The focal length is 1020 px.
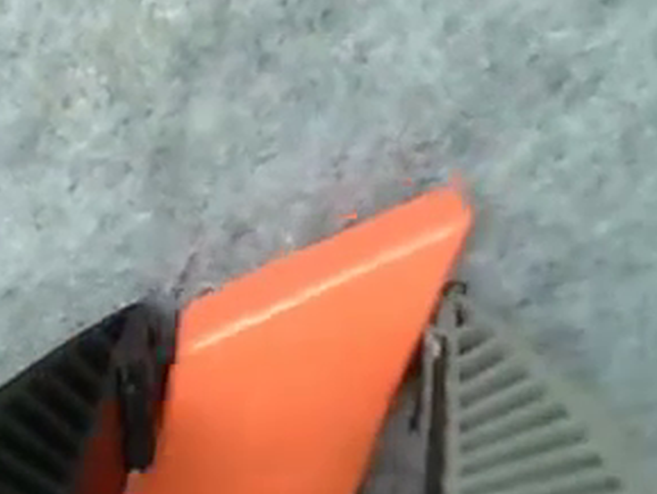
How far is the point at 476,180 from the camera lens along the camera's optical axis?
106 millimetres

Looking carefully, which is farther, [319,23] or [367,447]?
[367,447]

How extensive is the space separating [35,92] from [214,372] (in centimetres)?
3.6

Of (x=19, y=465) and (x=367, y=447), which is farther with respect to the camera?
(x=367, y=447)

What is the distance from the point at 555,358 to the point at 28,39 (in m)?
0.066

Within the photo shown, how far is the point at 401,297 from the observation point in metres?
0.109

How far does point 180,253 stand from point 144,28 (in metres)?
0.024

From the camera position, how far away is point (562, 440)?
10.0 cm

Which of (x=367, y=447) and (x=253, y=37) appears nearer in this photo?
(x=253, y=37)

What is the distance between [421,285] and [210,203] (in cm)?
2.4

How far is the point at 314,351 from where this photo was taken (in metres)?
0.111

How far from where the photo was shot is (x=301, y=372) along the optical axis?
0.112 metres

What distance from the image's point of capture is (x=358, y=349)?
11.2 centimetres

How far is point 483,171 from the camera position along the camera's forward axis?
10.6cm

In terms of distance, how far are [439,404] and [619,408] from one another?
0.026m

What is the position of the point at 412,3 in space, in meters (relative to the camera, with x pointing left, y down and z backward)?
(-0.008, -0.023, -0.097)

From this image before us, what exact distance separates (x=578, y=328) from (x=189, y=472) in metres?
0.046

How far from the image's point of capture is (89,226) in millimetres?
104

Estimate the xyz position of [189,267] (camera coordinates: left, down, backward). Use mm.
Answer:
(15, 2, -108)

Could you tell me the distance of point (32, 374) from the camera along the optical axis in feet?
0.357

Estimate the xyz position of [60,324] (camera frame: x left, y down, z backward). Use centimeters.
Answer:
(2.9, 0.9, -11.0)
